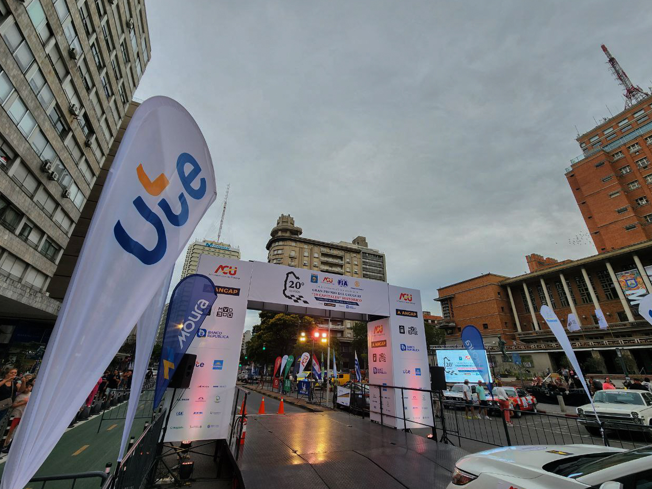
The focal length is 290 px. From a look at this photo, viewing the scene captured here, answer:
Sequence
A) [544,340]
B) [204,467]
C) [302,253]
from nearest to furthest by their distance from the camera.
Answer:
[204,467]
[544,340]
[302,253]

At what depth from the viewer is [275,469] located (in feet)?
17.0

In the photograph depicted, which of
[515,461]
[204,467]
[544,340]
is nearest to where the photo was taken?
[515,461]

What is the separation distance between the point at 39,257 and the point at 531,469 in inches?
1191

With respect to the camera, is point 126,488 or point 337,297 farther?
point 337,297

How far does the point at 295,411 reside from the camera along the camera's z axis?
14.5 metres

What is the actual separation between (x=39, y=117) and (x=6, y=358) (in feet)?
60.0

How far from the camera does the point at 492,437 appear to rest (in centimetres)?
883

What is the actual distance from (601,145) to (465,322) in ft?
143

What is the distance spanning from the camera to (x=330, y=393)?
25510 millimetres

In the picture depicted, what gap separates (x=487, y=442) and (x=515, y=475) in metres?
6.62

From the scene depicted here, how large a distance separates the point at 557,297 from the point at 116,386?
59216 mm

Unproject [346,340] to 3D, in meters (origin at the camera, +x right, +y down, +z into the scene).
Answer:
(4.28, 19.95, 60.57)

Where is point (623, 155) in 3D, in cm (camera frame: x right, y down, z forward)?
(5211, -1547, 5050)

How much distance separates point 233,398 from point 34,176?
22016mm

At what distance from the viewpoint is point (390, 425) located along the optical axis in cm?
1009

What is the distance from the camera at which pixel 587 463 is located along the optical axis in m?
2.88

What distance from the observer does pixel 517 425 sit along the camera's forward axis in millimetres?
12030

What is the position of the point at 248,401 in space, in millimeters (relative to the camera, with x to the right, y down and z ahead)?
(-4943, 10070, 18626)

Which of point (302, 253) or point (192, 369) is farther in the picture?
point (302, 253)

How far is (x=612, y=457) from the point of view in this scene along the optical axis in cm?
273

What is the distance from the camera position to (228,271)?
28.6 ft

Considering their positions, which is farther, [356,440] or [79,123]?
[79,123]
